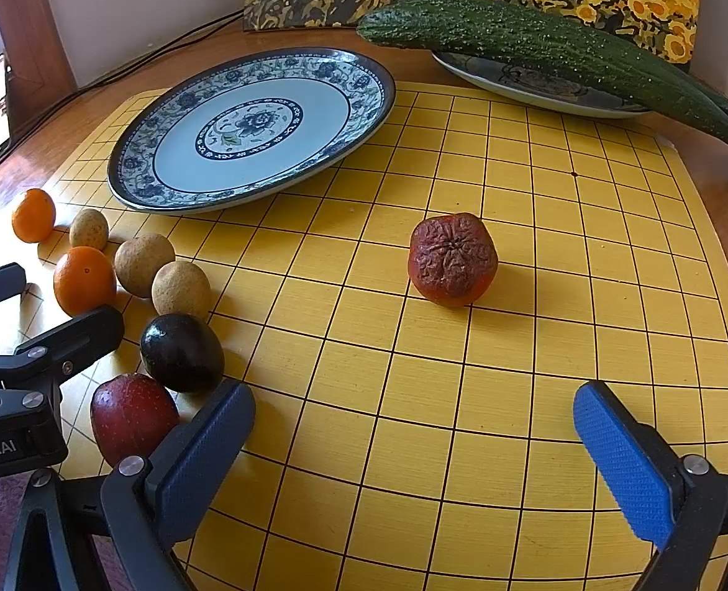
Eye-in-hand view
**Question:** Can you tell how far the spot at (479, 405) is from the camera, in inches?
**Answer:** 4.3 in

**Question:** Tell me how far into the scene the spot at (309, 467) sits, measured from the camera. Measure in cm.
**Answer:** 10.5 cm

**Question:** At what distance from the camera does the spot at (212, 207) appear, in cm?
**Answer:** 14.8 cm

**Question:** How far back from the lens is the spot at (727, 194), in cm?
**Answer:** 15.5 cm

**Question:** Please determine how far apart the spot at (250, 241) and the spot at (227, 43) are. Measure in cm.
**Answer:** 34.5 cm

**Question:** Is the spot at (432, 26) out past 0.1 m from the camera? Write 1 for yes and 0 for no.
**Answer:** 1

